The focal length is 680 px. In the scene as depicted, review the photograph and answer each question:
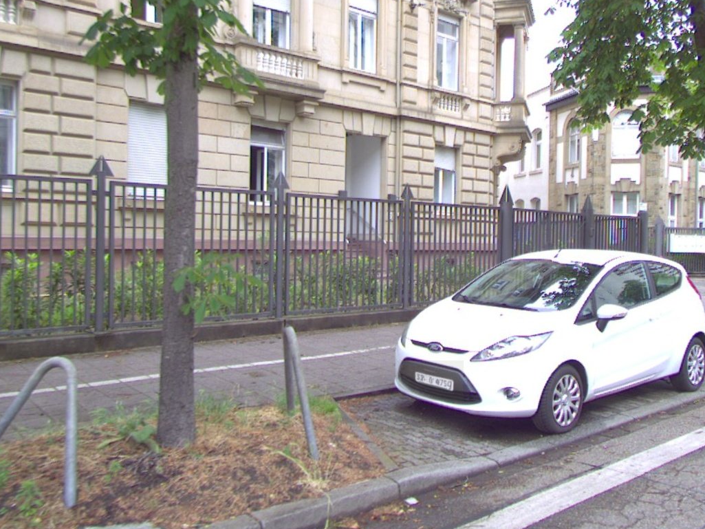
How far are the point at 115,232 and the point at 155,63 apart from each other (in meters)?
10.6

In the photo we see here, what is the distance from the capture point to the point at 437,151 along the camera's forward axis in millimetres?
20364

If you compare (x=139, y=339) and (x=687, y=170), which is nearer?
(x=139, y=339)

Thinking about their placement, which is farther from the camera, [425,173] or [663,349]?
[425,173]

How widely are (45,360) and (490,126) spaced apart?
16.8 metres

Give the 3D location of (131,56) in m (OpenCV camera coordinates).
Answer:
(-1.38, -1.25, 4.23)

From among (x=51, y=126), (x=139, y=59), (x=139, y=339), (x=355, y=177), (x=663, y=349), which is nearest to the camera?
(x=139, y=59)

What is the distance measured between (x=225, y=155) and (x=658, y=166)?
69.3 feet

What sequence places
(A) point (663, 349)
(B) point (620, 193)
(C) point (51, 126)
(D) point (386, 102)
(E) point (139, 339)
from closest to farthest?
(A) point (663, 349) < (E) point (139, 339) < (C) point (51, 126) < (D) point (386, 102) < (B) point (620, 193)

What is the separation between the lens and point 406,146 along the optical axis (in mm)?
19152

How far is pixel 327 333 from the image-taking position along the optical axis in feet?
32.0

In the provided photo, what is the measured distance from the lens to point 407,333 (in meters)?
6.24

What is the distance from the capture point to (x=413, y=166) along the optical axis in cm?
1936

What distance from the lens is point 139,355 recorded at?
25.6ft

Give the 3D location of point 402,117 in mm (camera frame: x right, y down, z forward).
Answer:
(1418, -3990, 19072)

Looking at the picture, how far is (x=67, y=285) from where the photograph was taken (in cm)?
824

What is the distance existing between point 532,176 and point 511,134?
15.3 metres

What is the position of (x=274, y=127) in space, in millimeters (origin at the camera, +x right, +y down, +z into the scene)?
(-1920, -3268, 16818)

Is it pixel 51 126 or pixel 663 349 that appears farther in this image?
pixel 51 126

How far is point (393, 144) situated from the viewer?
19081mm

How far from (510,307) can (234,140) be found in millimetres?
11031

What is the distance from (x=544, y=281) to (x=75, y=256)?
5446mm

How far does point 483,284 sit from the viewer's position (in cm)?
708
